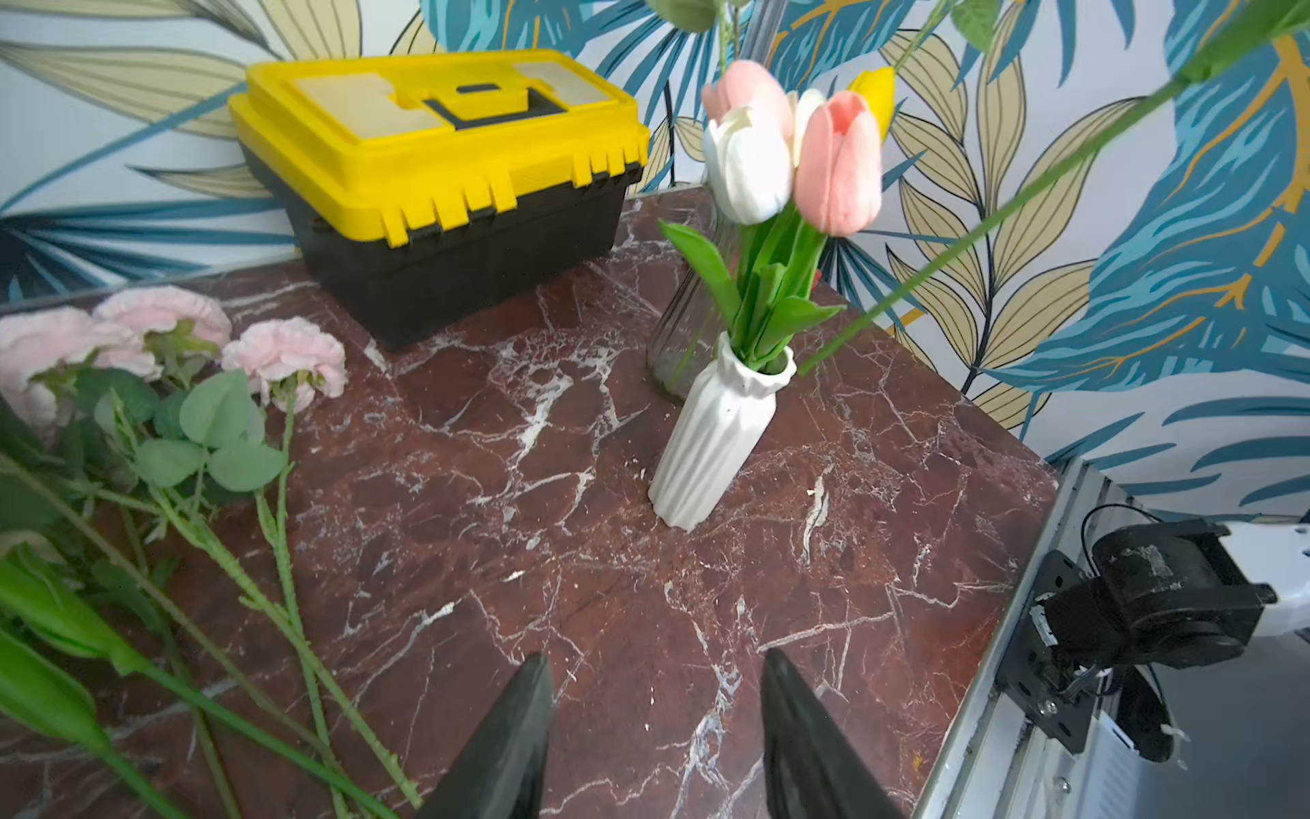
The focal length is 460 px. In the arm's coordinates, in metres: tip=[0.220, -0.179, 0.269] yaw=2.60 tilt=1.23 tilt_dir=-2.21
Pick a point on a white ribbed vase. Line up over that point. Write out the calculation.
White ribbed vase: at (709, 439)
Where the gripper would land: (535, 796)
Error right in the image ~ 0.078 m
Error up in the image ~ 0.175 m
Image right, in the arm's axes = (cos(yaw), sin(yaw)) = (cos(2.60), sin(2.60)) = (-0.857, 0.516)
Image up, in the arm's axes = (-sin(yaw), cos(yaw)) = (-0.516, -0.857)
Move = error right * image right + error up * image up = 0.078 * (-0.857, 0.516) + 0.175 * (-0.516, -0.857) = (-0.157, -0.110) m
New position = tip + move = (0.220, -0.179) + (-0.157, -0.110) = (0.063, -0.289) m
Length of the move = sqrt((-0.157)**2 + (-0.110)**2) = 0.192 m
Lined up before moving (within 0.02 m)? 0.192 >= 0.02, so no
